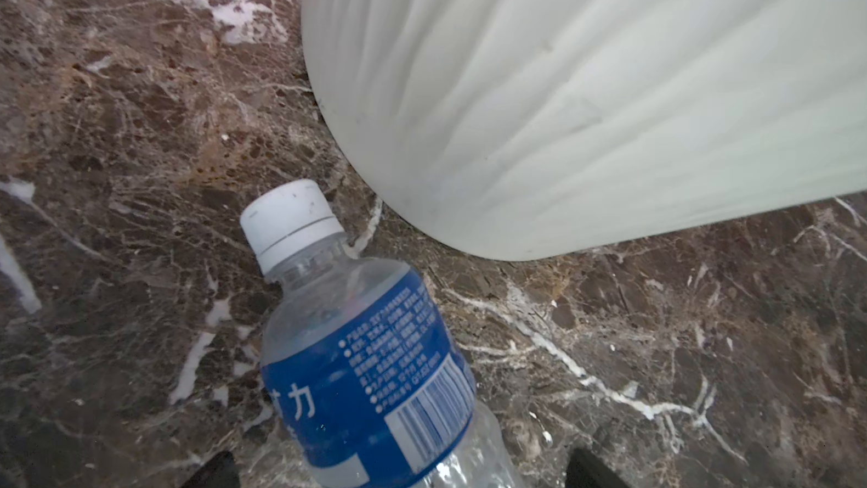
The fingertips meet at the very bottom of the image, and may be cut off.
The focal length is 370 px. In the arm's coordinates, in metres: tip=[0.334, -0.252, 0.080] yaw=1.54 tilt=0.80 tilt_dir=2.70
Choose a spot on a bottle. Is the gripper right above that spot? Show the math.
Bottle: at (367, 373)
Going straight down, the gripper lands at: (388, 467)
Offset right in the image ≈ -0.007 m
Offset up in the image ≈ 0.023 m
Image right, in the arm's axes = (cos(yaw), sin(yaw)) = (cos(1.54), sin(1.54)) = (0.031, 1.000)
Image up, in the arm's axes = (-sin(yaw), cos(yaw)) = (-1.000, 0.031)
Move = offset right × image right + offset up × image up = -0.007 × (0.031, 1.000) + 0.023 × (-1.000, 0.031) = (-0.023, -0.006) m
Goal = tip + move = (0.334, -0.252) + (-0.023, -0.006) = (0.311, -0.258) m
Distance to move = √((-0.023)² + (-0.006)²) = 0.024 m
Lined up (within 0.02 m)? 0.024 ≥ 0.02, so no
